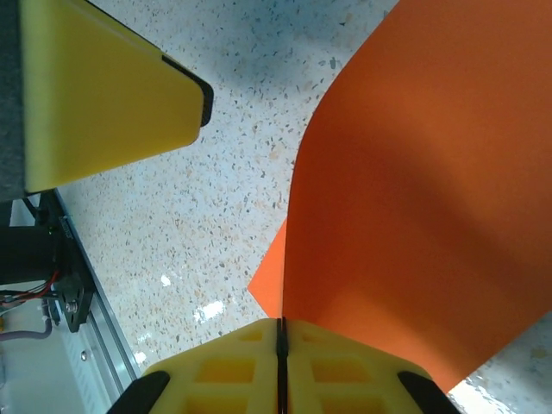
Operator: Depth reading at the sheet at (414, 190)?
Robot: 116 millimetres
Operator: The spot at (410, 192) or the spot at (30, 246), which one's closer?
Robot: the spot at (410, 192)
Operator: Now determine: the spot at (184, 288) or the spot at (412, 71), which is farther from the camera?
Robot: the spot at (184, 288)
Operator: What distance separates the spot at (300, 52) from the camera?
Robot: 155 millimetres
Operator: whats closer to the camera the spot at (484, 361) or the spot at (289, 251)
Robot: the spot at (484, 361)
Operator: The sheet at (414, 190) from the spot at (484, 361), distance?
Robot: 57 millimetres
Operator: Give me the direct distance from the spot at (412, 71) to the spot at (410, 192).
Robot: 42 millimetres
